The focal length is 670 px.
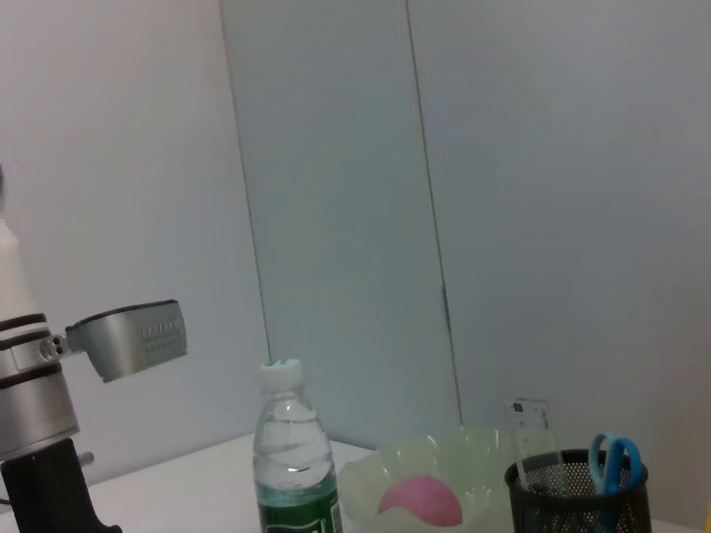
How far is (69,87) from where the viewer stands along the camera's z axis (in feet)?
2.808

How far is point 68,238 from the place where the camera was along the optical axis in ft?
2.791

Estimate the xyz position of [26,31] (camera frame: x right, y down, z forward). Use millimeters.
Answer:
(-410, -288, 827)

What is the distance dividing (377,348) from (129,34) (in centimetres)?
53.2

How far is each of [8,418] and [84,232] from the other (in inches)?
19.66

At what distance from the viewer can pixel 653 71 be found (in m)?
0.514

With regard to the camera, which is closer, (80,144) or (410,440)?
(410,440)

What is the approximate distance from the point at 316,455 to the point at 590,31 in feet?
1.305

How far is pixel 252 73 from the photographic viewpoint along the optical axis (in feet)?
3.124

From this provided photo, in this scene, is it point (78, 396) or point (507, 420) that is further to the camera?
point (78, 396)

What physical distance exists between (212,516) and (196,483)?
0.118 metres

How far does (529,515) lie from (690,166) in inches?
11.20

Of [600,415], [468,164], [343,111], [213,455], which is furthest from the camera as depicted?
[213,455]

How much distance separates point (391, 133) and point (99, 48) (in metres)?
0.419

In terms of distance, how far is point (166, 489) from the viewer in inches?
31.68

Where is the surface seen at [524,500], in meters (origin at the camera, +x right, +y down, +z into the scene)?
(0.093, 0.134, 0.391)

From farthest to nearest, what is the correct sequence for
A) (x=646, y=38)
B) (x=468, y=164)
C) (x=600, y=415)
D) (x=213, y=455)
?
(x=213, y=455) > (x=468, y=164) > (x=600, y=415) > (x=646, y=38)

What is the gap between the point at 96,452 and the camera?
869 millimetres

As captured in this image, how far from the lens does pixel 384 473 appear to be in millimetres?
642

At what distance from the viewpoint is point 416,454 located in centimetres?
66.5

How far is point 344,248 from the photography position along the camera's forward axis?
837 mm

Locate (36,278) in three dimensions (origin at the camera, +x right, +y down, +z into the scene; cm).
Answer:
(-39.8, 1.2, 82.8)

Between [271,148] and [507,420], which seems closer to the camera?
[507,420]
